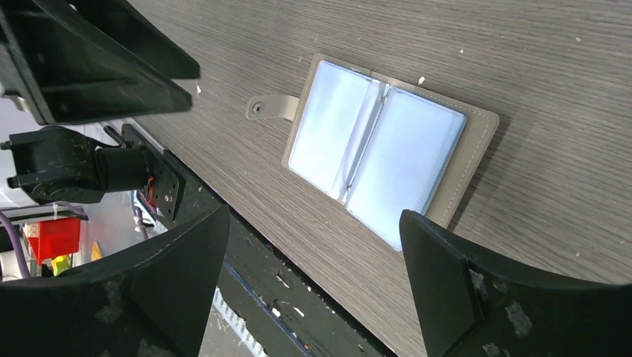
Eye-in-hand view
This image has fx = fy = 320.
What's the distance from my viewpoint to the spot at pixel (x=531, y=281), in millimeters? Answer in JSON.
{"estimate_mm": 66}
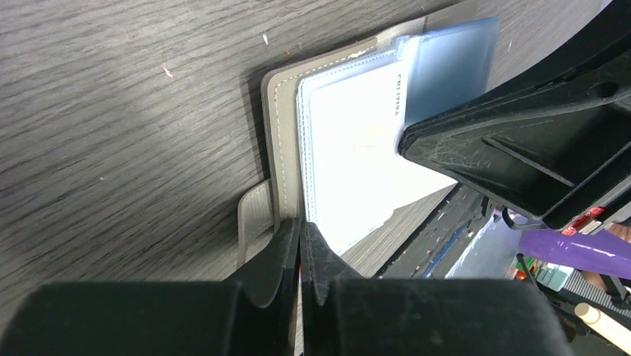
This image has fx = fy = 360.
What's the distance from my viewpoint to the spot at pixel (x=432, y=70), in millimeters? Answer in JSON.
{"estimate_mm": 171}
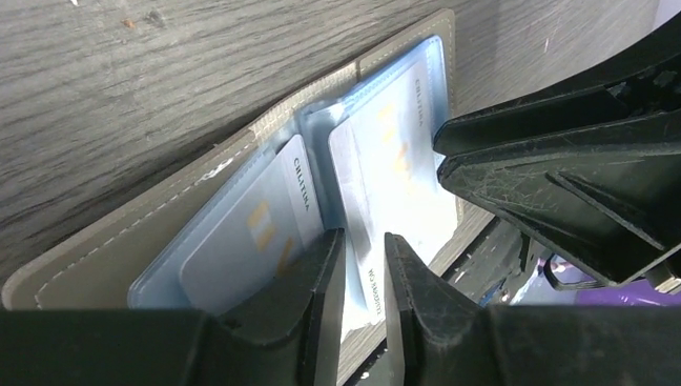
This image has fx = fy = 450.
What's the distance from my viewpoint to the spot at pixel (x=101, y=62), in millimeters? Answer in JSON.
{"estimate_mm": 88}
